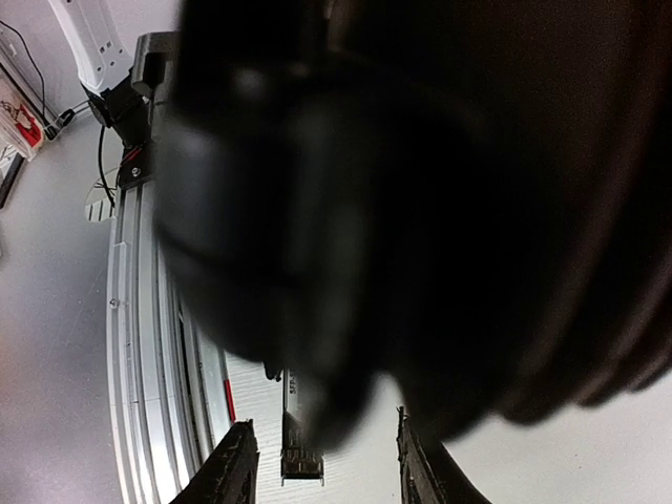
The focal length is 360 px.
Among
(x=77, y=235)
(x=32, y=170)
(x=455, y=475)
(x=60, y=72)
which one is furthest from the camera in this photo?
(x=32, y=170)

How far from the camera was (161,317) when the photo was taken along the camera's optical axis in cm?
37.0

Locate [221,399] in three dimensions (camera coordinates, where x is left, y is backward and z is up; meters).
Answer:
(0.108, -0.332, -0.147)

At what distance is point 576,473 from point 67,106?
998 millimetres

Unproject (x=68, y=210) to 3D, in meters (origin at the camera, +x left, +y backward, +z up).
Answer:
(0.418, -0.476, 0.068)

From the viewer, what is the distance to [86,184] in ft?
1.626

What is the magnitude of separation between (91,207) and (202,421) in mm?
363

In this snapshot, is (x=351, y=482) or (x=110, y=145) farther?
(x=110, y=145)

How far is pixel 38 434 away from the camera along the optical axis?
1.039 ft

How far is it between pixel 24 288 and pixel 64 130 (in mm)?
367

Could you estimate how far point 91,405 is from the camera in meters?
0.330

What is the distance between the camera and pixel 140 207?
44.7 centimetres

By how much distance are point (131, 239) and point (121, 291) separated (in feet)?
0.238

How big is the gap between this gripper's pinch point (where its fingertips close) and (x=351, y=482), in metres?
0.245

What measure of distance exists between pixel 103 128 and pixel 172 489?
0.535 metres

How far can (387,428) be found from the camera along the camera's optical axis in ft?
0.986

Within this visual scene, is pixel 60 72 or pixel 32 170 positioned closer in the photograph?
pixel 60 72

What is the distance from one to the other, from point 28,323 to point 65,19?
1.339 ft

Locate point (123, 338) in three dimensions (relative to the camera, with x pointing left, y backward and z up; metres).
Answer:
(0.235, -0.361, -0.099)

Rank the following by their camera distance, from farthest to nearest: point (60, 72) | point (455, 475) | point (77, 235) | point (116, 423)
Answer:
point (60, 72)
point (77, 235)
point (116, 423)
point (455, 475)

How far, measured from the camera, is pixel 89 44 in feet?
1.013

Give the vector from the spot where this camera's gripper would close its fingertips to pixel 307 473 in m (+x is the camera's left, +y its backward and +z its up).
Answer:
(0.006, -0.006, -0.017)

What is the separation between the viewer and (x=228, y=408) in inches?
12.86

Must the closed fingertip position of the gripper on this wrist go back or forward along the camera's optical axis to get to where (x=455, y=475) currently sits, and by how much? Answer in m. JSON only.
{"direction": "back", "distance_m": 0.029}

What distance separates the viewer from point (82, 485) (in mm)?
286

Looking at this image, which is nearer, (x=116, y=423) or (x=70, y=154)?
(x=116, y=423)

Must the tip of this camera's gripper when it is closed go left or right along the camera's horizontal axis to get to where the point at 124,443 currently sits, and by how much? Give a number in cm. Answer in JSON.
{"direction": "left", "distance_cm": 21.6}
